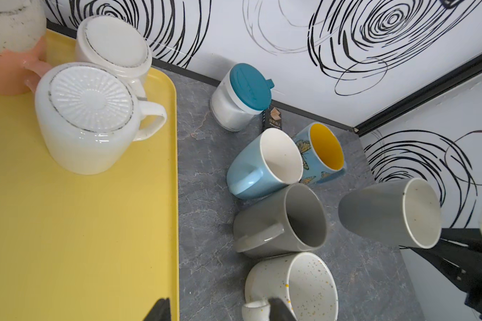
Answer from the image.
(1) With columns numbered from the right edge, is the column shift that would bring the round white mug seen at x=110, y=43 to the centre positive or negative?
Solution: Negative.
(2) Which is horizontally closer to the left edge of the image, the round white mug seen at x=110, y=43 or the pale grey mug seen at x=280, y=226?
Solution: The round white mug.
(3) Compared with the spot now at the image centre, does the yellow plastic tray seen at x=29, y=255 slip out of the picture earlier or later when the camera turns left?
Solution: Later.
(4) When handing tools across in bottom-to-top image order, which of the round white mug seen at x=110, y=43 or the pale grey mug seen at x=280, y=226 passes over last?
Solution: The round white mug.
